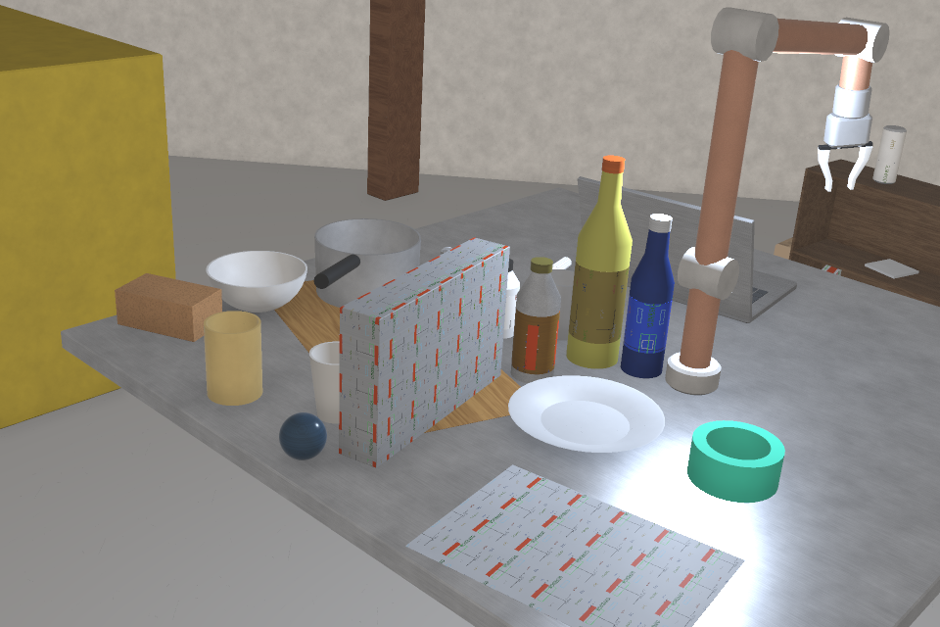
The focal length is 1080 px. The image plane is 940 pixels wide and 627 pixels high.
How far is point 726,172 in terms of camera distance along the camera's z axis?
138.3cm

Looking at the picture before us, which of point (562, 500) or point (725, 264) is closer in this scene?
point (562, 500)

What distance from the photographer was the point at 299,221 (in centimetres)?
410.5

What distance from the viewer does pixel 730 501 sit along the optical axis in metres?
1.261

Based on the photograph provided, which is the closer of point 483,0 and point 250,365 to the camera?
point 250,365

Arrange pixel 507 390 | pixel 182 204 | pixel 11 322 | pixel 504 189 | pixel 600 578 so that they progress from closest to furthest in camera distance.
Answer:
pixel 600 578, pixel 507 390, pixel 11 322, pixel 182 204, pixel 504 189

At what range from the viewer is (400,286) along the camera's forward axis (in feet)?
4.250

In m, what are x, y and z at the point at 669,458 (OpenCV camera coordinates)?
(0.247, 0.179, 1.343)

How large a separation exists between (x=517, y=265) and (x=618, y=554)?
839 mm

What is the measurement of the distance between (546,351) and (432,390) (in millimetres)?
207

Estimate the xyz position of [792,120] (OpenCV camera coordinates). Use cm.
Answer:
(135.6, -80.9, 455.3)

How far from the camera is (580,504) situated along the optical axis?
4.065 feet

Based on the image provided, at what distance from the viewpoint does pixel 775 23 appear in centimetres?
131.8

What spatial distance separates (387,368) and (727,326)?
2.274 feet

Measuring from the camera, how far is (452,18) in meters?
4.484

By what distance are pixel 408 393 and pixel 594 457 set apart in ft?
0.799

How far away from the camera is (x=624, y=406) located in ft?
4.731
